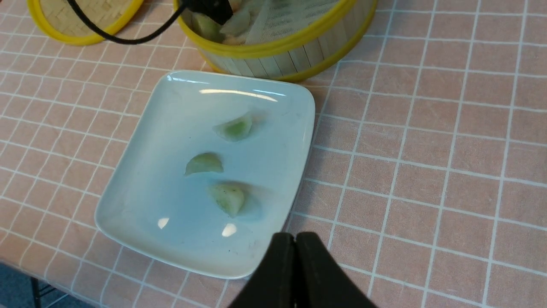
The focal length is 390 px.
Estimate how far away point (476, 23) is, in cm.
43.6
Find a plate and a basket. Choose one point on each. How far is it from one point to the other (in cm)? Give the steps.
Plate: pixel (160, 215), depth ~ 46.0 cm
Basket: pixel (289, 59), depth ~ 44.5 cm
Offset in the image plane ~ 23.7 cm
Depth offset = 46.0 - 44.5 = 1.5 cm
Straight-line distance = sqrt(offset in the image plane**2 + depth offset**2) = sqrt(23.7**2 + 1.5**2) = 23.7 cm
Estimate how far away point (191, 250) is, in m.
0.43
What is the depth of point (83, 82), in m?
0.61
